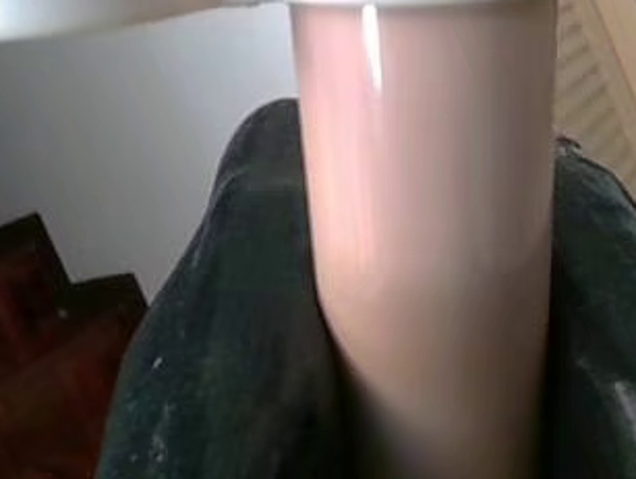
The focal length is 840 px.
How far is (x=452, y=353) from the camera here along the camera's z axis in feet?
0.196

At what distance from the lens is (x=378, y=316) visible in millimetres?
60

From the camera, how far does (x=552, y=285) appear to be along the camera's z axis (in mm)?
64

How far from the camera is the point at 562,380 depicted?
62 mm

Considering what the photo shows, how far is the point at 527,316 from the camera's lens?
0.060m

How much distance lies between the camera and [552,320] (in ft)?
0.207

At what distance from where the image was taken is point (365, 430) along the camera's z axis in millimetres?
65
